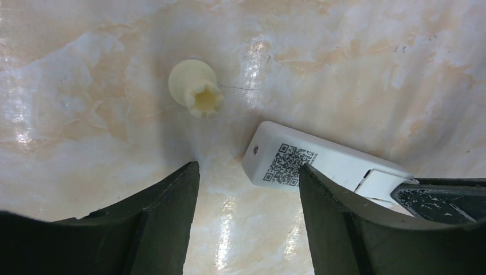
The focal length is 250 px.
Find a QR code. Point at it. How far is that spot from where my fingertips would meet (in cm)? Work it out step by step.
Where the fingertips would meet: pixel (247, 169), depth ≈ 14.9 cm
QR code: pixel (292, 156), depth ≈ 14.6 cm
Forward = object depth − fingertip depth = 14.6 − 14.9 = -0.3 cm
Right of the fingertips ≈ 2.7 cm
Down from the fingertips ≈ -0.8 cm
Total distance = √(forward² + right² + down²) = √((-0.3)² + 2.7² + (-0.8)²) = 2.8 cm
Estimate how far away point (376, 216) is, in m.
0.07
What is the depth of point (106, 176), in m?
0.14
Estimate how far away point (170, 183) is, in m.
0.11
